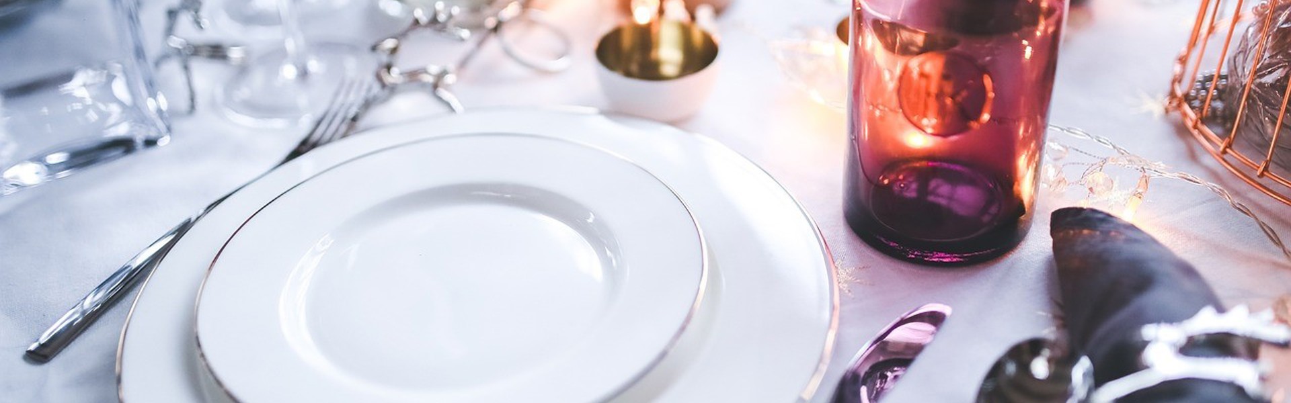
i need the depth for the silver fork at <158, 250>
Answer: The silver fork at <158, 250> lies at roughly 21.0 in from the camera.
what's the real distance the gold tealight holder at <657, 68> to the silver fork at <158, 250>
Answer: In the real scene, the gold tealight holder at <657, 68> and the silver fork at <158, 250> are separated by 9.9 in, point to point.
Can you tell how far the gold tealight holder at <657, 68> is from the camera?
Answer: In camera coordinates, the gold tealight holder at <657, 68> has a depth of 25.4 in.
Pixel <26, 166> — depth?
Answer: Pixel <26, 166> appears at a camera distance of 23.7 in.
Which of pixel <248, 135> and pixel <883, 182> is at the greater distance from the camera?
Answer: Of pixel <248, 135> and pixel <883, 182>, the one farther from the camera is pixel <248, 135>.
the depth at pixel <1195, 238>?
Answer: In camera coordinates, pixel <1195, 238> has a depth of 20.5 in.
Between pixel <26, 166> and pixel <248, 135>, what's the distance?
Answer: Pixel <26, 166> and pixel <248, 135> are 4.0 in apart.
